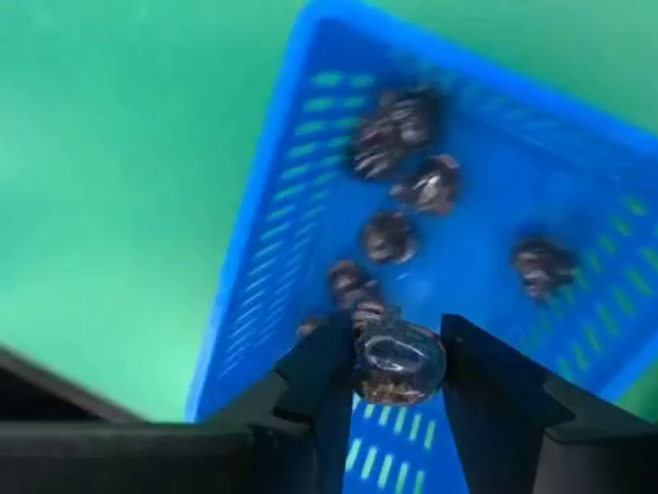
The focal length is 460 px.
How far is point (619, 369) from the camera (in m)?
0.12
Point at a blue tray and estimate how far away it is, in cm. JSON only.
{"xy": [601, 195], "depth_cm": 15.5}
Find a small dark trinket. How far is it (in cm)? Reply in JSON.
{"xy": [389, 240], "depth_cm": 18.2}
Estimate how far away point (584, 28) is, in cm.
13.2
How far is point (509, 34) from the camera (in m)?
0.14
